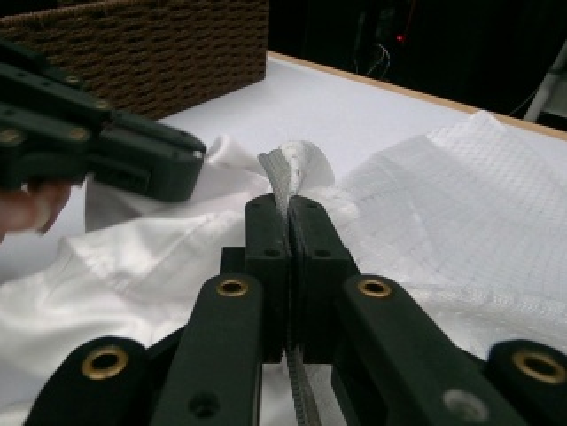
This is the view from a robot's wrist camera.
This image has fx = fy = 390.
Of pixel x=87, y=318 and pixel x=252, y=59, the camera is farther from pixel x=252, y=59.
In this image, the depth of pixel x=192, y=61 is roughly 0.404 m.
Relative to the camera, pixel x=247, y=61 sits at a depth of 0.468 m.
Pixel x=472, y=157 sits 0.335 m from the camera.
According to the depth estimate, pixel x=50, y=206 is 0.152 m from the camera.
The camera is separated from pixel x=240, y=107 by 0.438 m.
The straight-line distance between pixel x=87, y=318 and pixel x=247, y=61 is 0.385 m.
